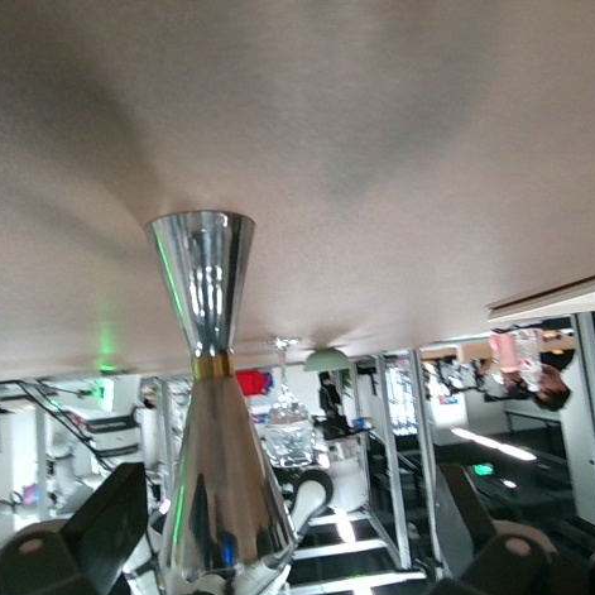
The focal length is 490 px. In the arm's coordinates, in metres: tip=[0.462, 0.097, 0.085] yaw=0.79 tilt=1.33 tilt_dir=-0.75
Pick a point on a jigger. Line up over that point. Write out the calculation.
Jigger: pixel (211, 417)
Where the gripper would land: (291, 493)
Error right in the picture ≈ -0.023 m
Error up in the picture ≈ 0.005 m
Picture right, in the arm's axes = (cos(yaw), sin(yaw)) = (cos(0.79), sin(0.79)) = (0.704, 0.710)
Picture up, in the arm's axes = (-sin(yaw), cos(yaw)) = (-0.710, 0.704)
Move = error right × picture right + error up × picture up = -0.023 × (0.704, 0.710) + 0.005 × (-0.710, 0.704) = (-0.020, -0.013) m
Target = tip + move = (0.462, 0.097) + (-0.020, -0.013) = (0.442, 0.084) m
Length of the move = √((-0.020)² + (-0.013)²) = 0.024 m
Lined up already (within 0.02 m)? 0.024 ≥ 0.02, so no
